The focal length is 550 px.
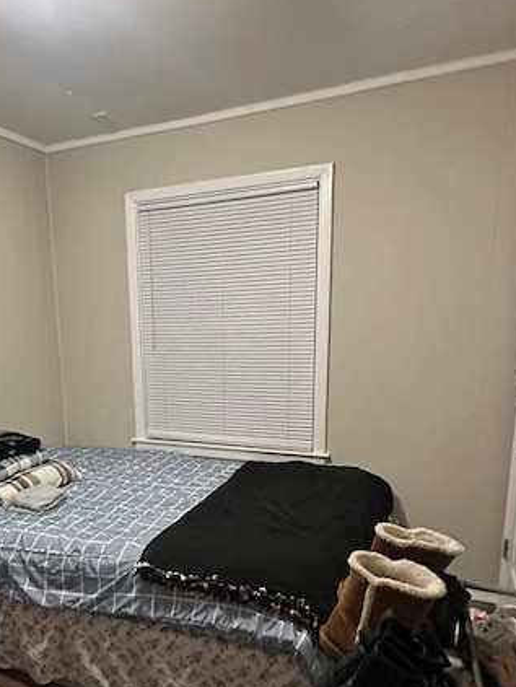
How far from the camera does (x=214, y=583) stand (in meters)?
1.75

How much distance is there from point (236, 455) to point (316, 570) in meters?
1.52

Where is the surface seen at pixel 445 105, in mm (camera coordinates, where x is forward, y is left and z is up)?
(2929, -800, 1028)

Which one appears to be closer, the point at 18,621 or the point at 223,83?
the point at 18,621

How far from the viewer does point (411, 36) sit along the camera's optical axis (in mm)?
2583

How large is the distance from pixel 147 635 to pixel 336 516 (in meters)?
0.89

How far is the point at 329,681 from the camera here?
95 centimetres

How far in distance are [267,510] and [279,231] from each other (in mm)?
1547

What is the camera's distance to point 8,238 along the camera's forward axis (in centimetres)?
319

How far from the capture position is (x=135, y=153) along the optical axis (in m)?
3.38

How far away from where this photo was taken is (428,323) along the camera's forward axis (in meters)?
2.98

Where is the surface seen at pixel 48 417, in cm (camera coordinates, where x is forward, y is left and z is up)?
(344, 139, -50)

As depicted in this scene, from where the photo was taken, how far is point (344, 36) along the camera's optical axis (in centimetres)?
251

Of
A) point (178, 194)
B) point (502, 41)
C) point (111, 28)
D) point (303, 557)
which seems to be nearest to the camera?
point (303, 557)

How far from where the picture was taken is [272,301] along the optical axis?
10.5 feet

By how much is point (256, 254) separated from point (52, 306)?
4.52 feet

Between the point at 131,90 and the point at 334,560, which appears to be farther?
the point at 131,90

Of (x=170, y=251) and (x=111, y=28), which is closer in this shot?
(x=111, y=28)

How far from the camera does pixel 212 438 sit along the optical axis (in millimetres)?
3324

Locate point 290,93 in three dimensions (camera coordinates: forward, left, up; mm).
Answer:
(3058, -117, 1184)

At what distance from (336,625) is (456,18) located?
227 centimetres

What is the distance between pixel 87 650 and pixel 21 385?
5.92 feet

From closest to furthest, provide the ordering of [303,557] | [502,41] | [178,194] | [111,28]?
1. [303,557]
2. [111,28]
3. [502,41]
4. [178,194]
